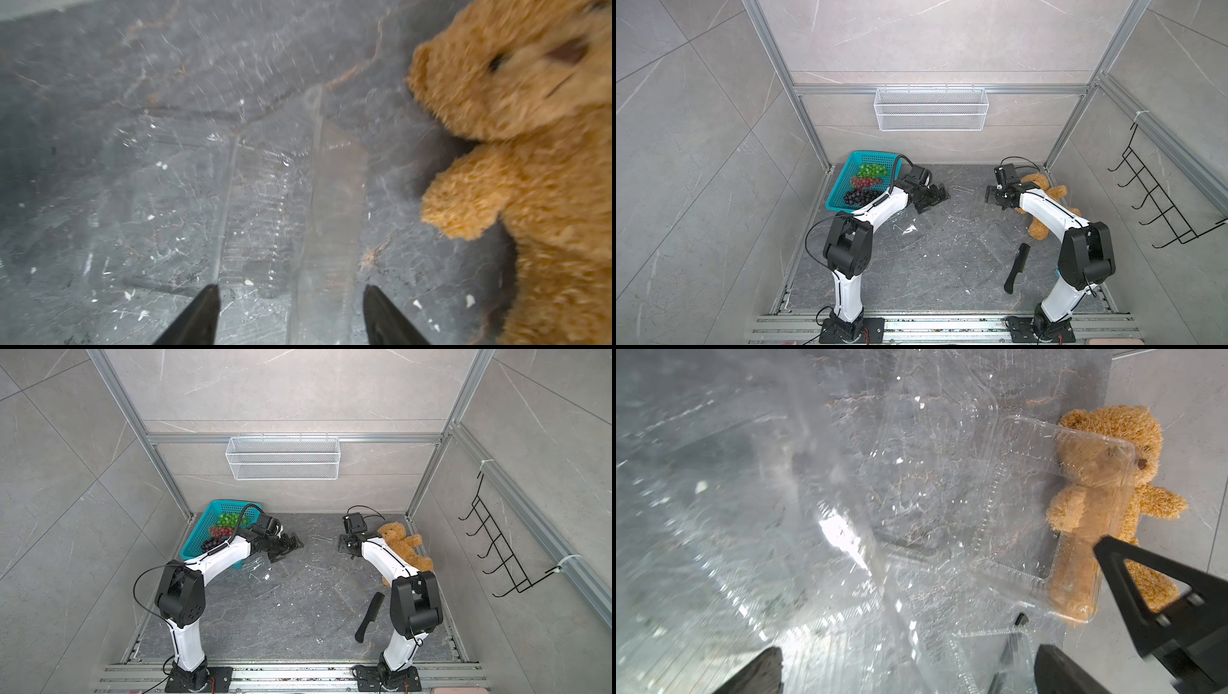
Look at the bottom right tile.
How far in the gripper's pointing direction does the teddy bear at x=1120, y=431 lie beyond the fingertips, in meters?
about 0.301 meters
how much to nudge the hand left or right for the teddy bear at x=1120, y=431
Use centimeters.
right by 28.5 centimeters
